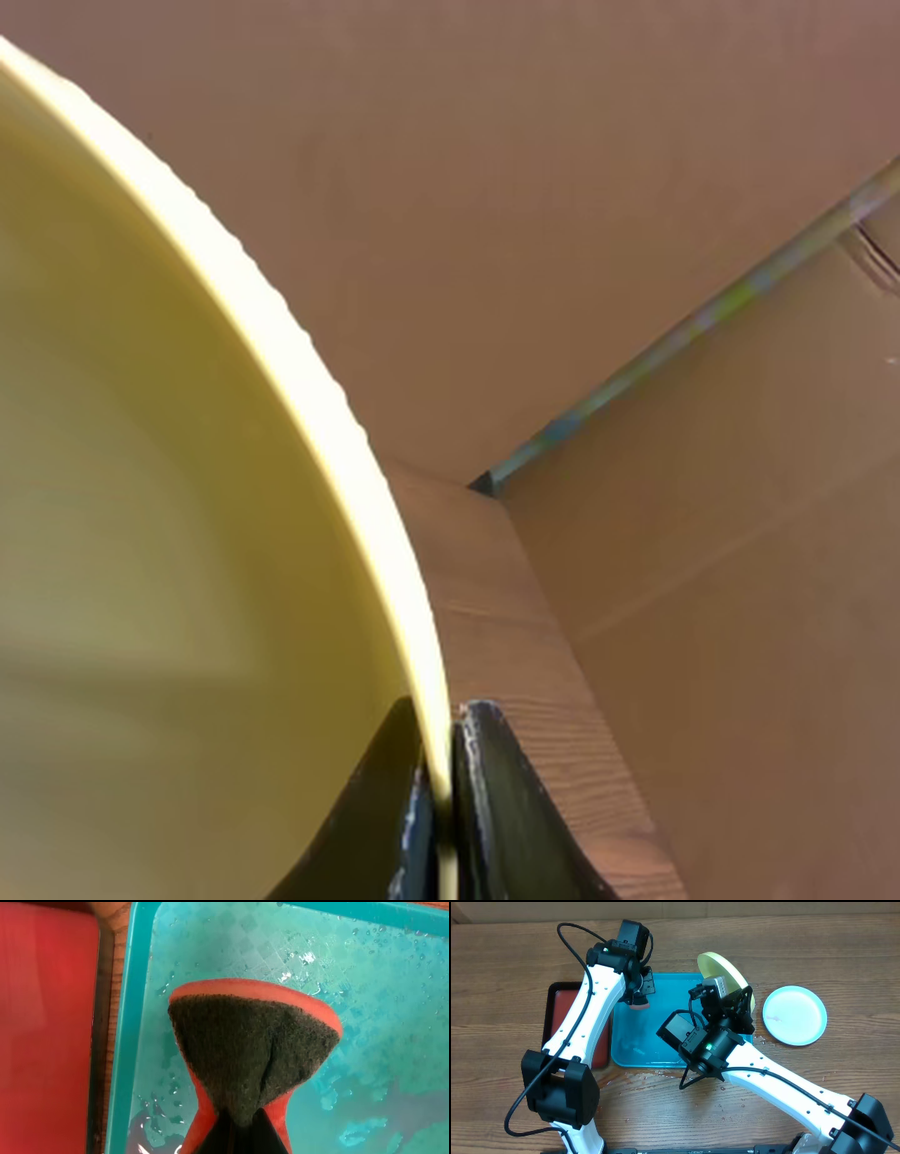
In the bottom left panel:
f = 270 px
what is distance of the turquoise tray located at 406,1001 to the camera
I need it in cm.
approximately 23 cm
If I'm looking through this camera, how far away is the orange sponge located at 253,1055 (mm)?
approximately 81 mm
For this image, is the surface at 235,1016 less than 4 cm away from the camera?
nope
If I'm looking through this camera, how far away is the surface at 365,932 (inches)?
approximately 9 in
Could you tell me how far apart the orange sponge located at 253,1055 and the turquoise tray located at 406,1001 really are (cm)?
approximately 21 cm
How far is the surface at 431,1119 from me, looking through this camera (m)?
approximately 0.25 m
